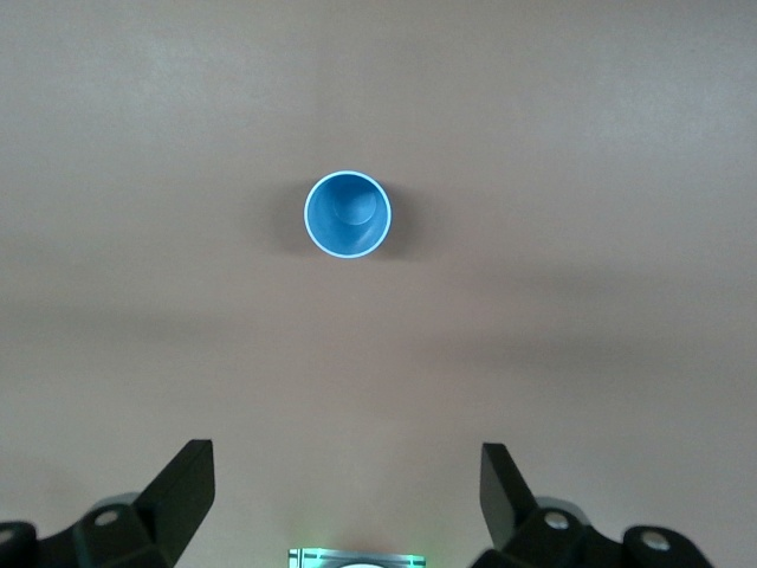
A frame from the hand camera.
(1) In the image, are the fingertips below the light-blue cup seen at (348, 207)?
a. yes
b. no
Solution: a.
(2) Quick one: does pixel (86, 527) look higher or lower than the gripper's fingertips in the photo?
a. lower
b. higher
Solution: a.
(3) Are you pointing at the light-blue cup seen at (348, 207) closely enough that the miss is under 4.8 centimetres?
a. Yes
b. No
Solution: b.
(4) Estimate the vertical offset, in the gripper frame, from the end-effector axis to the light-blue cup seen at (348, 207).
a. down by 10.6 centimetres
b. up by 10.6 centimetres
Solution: b.
